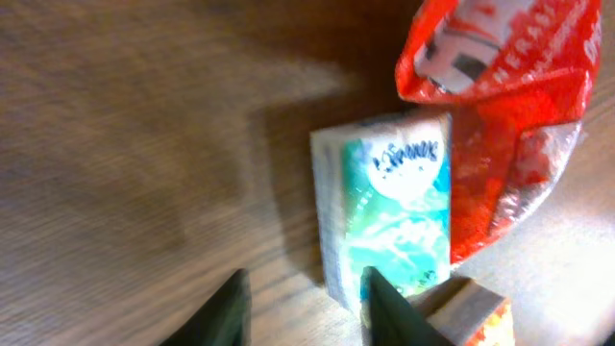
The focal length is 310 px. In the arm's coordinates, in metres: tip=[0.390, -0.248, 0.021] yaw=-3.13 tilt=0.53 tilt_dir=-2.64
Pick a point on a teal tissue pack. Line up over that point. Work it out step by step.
Teal tissue pack: pixel (381, 158)
Where the gripper would land: (270, 245)
Error right in the picture ≈ 0.028 m
Error up in the picture ≈ 0.037 m
Picture right, in the arm's axes = (cos(yaw), sin(yaw)) = (cos(-3.13), sin(-3.13)) = (-1.000, -0.012)
Picture up, in the arm's axes = (-sin(yaw), cos(yaw)) = (0.012, -1.000)
Move = error right × picture right + error up × picture up = 0.028 × (-1.000, -0.012) + 0.037 × (0.012, -1.000) = (-0.028, -0.037) m
Target = tip + move = (0.390, -0.248) + (-0.028, -0.037) = (0.362, -0.285) m
Length of the move = √((-0.028)² + (-0.037)²) = 0.046 m
Lined up to begin with (within 0.02 m)? 0.046 ≥ 0.02, so no
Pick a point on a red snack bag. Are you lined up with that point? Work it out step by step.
Red snack bag: pixel (498, 61)
Where the gripper would land: (270, 245)
Error right in the picture ≈ 0.048 m
Error up in the picture ≈ 0.065 m
Picture right, in the arm's axes = (cos(yaw), sin(yaw)) = (cos(-3.13), sin(-3.13)) = (-1.000, -0.012)
Picture up, in the arm's axes = (-sin(yaw), cos(yaw)) = (0.012, -1.000)
Move = error right × picture right + error up × picture up = 0.048 × (-1.000, -0.012) + 0.065 × (0.012, -1.000) = (-0.047, -0.066) m
Target = tip + move = (0.390, -0.248) + (-0.047, -0.066) = (0.343, -0.314) m
Length of the move = √((-0.047)² + (-0.066)²) = 0.081 m
Lined up (within 0.02 m)? 0.081 ≥ 0.02, so no
